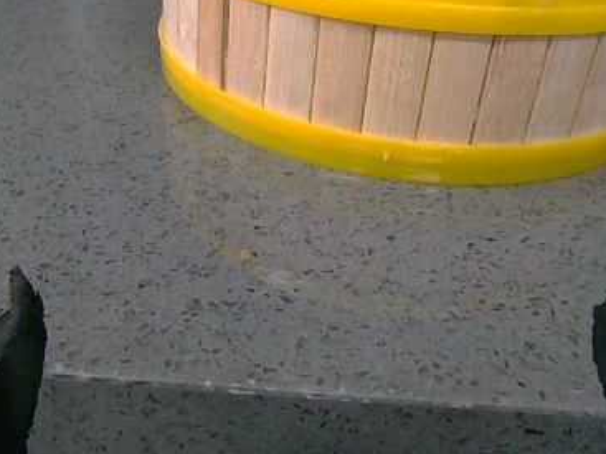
Which is farther from the spot the photo was taken from, the spot at pixel x=441, y=50 or the spot at pixel x=93, y=443?
A: the spot at pixel x=441, y=50
B: the spot at pixel x=93, y=443
A: the spot at pixel x=441, y=50
When you look at this picture and think about how far things are from the camera, which would you say is nearer, the spot at pixel x=238, y=405 or the spot at pixel x=494, y=170?
A: the spot at pixel x=238, y=405
B: the spot at pixel x=494, y=170
A: the spot at pixel x=238, y=405
Estimate the distance that separates the spot at pixel x=390, y=416 and the spot at pixel x=496, y=246.
A: 11.8 cm
B: 7.1 cm
B: 7.1 cm
How far does the camera sit from the spot at pixel x=80, y=222?
A: 87.1 cm
B: 19.2 cm
C: 9.0 cm
D: 40.9 cm
B: 19.2 cm
Please verify whether the lens is less than 10 cm from the spot at pixel x=496, y=246.
A: No
B: Yes
A: No
Judging from the image, how far is the spot at pixel x=238, y=405 from the spot at pixel x=80, y=222?
A: 7.8 cm
B: 4.1 cm
A: 7.8 cm
Depth to the spot at pixel x=390, y=416, please.
A: 8.1 cm
B: 15.3 cm
B: 15.3 cm
